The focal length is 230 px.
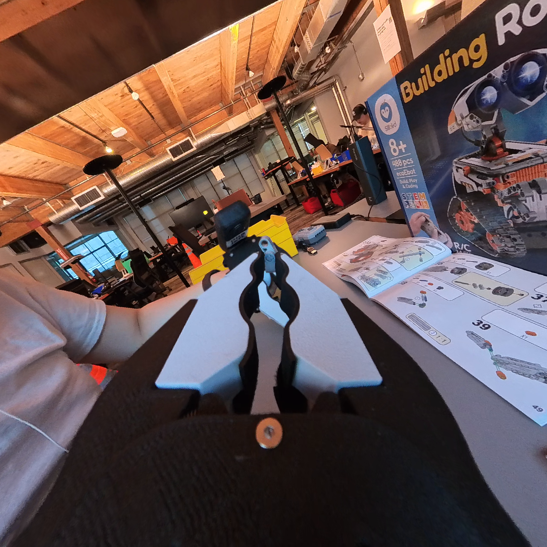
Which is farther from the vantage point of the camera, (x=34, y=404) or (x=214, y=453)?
(x=34, y=404)

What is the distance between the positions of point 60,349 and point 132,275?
12.224ft

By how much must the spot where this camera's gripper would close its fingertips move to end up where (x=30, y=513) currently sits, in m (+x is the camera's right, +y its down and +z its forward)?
(-0.221, 0.232, 0.056)

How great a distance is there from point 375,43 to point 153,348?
286.26 inches

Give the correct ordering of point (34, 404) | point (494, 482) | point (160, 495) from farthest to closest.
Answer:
point (34, 404)
point (494, 482)
point (160, 495)

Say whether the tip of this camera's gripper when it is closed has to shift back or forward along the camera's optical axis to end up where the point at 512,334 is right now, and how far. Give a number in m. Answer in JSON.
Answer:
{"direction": "forward", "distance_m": 0.029}

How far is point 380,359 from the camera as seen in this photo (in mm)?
70

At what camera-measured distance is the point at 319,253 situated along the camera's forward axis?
54.1cm

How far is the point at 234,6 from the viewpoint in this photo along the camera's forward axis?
2.26 m

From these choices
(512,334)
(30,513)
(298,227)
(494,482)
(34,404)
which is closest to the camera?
(494,482)

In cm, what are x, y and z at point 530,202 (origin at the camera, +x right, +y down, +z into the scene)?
(21.1, -5.8, 18.9)

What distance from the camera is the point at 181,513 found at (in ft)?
0.13

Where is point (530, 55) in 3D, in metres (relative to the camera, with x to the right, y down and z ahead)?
(0.163, -0.138, 0.145)

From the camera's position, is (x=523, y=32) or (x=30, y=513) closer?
(x=523, y=32)

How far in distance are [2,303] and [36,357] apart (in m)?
0.09

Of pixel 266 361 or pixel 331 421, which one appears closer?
pixel 331 421

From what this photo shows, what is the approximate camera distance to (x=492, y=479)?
12.5 centimetres

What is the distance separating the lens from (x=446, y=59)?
0.622ft

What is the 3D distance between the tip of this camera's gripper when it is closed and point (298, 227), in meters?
4.21

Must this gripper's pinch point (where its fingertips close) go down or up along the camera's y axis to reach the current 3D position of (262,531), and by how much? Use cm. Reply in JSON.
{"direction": "down", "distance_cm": 5.6}

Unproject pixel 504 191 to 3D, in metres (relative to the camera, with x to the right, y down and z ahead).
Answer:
(0.203, -0.072, 0.202)

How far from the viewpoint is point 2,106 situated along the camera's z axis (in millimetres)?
2123

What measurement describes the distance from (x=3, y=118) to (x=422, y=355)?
3.63m

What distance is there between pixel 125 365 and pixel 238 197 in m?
2.88

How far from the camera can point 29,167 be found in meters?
4.72

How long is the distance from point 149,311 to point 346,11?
7.05 meters

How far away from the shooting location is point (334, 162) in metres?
3.46
